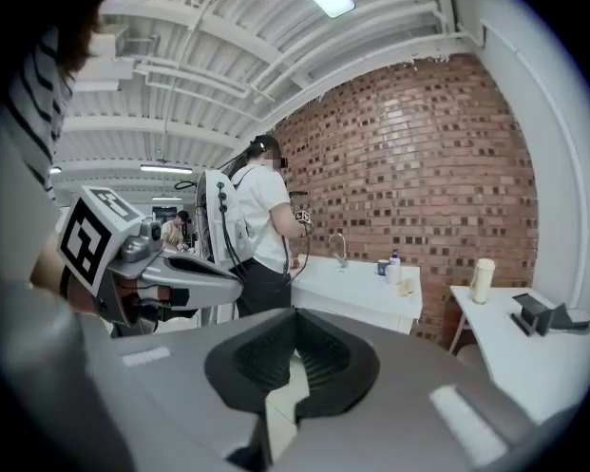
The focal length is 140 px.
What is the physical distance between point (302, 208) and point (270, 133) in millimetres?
1185

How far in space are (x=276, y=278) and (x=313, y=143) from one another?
1.221m

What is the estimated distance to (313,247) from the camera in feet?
4.168

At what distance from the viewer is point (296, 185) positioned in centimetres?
135.8

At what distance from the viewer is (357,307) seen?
55.9 cm

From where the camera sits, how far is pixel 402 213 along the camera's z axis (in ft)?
2.558

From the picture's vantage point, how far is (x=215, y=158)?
293.3 centimetres

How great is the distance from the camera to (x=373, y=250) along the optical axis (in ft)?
3.021

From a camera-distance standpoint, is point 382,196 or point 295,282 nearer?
point 295,282

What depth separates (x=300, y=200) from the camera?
1339 millimetres

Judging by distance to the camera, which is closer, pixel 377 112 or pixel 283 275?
pixel 283 275

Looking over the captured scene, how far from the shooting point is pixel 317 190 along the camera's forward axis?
47.38 inches

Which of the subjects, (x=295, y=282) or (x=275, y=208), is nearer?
(x=275, y=208)

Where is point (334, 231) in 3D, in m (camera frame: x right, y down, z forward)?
(0.319, -0.038, 1.121)

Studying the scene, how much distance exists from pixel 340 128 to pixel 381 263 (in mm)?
1101

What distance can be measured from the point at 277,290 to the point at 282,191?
0.443 meters

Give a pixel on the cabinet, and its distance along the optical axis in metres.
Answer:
(359, 292), 0.570 metres

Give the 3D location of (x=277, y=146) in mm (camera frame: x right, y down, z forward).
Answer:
(-102, -524, 762)
